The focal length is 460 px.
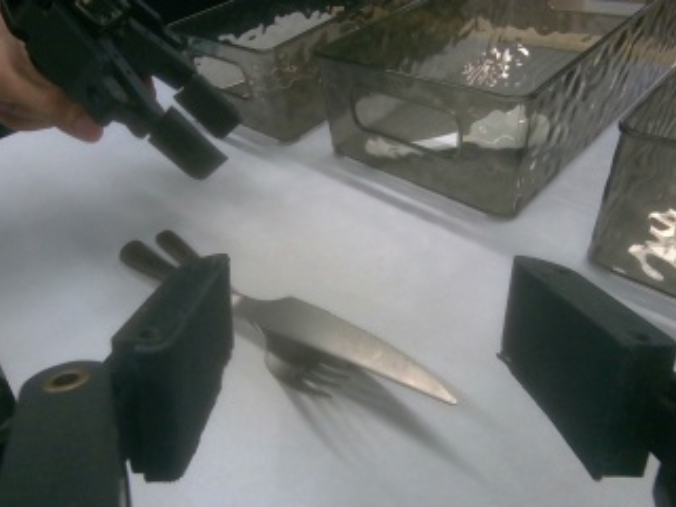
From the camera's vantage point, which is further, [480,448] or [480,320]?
[480,320]

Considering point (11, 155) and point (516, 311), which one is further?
point (11, 155)

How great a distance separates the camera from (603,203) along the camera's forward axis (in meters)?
0.21

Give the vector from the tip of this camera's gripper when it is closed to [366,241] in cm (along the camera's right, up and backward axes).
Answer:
(1.1, 1.6, -16.3)

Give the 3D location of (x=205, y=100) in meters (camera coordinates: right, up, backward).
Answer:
(-0.085, 0.099, -0.294)

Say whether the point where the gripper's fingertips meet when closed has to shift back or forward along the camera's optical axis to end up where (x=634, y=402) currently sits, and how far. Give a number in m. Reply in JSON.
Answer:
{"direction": "back", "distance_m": 0.043}

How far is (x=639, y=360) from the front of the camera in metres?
0.07

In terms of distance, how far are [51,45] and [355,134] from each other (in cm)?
18.5

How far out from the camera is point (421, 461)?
17.9 cm

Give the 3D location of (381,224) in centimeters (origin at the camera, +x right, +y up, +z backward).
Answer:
(2.7, 1.8, -28.5)

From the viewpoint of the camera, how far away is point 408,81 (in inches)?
10.13

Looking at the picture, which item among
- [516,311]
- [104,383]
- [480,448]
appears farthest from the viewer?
[480,448]

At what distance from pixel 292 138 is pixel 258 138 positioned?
0.112 feet

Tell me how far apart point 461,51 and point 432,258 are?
256 millimetres

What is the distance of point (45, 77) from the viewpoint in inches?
9.39

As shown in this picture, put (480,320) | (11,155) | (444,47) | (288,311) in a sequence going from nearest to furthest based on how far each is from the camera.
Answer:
(480,320), (288,311), (444,47), (11,155)

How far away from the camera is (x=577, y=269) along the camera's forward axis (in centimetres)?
23.8

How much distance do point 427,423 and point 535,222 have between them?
14.0cm

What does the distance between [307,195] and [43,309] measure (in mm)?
180

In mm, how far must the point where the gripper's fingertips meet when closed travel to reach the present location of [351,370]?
111

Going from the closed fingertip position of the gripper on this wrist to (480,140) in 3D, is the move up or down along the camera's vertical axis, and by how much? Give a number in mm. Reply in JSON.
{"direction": "up", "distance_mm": 69}

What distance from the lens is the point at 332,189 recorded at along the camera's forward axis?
319 millimetres

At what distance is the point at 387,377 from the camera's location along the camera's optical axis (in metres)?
0.21

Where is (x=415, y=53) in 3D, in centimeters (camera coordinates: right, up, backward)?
(6.3, 16.3, -37.5)

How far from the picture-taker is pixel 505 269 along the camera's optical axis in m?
0.24

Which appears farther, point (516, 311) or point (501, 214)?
point (501, 214)

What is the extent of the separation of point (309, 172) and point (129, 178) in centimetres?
15.3
